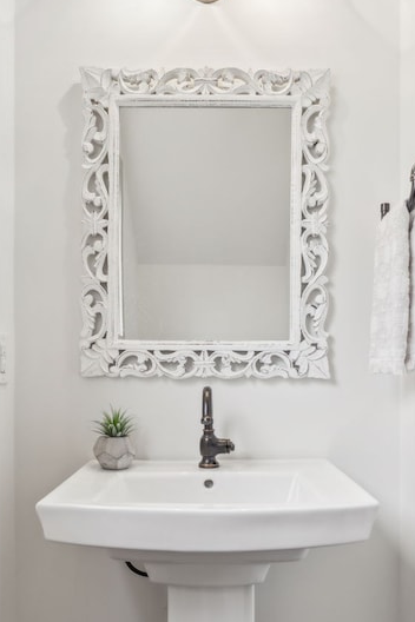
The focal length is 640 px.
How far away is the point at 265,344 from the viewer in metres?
1.61

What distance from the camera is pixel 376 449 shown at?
1599 millimetres

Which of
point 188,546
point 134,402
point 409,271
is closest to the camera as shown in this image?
point 188,546

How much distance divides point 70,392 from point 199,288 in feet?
1.38

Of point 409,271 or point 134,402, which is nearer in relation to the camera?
point 409,271

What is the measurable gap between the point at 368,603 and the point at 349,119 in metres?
1.23

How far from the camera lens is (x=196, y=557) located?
42.1 inches

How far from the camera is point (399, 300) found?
134 centimetres

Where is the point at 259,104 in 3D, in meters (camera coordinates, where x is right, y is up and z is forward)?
(0.13, 0.51, 1.68)

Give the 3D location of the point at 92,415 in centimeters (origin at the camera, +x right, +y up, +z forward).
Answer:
(-29, -27, 161)

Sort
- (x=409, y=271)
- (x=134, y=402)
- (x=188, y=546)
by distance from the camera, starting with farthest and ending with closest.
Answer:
(x=134, y=402) → (x=409, y=271) → (x=188, y=546)

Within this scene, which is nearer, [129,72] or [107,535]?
[107,535]

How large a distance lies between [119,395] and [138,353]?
12 cm

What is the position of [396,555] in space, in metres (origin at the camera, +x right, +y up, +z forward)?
(0.48, -0.62, 1.56)

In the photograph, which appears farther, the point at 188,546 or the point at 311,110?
the point at 311,110

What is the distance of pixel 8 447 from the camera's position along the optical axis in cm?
156

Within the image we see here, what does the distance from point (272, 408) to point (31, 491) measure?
650mm

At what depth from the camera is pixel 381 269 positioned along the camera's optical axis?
4.68 ft

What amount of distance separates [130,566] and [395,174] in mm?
1167

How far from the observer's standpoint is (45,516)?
3.46 feet

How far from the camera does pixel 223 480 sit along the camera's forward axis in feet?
4.69

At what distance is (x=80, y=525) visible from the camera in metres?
1.04

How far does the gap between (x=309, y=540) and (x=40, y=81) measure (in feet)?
4.32
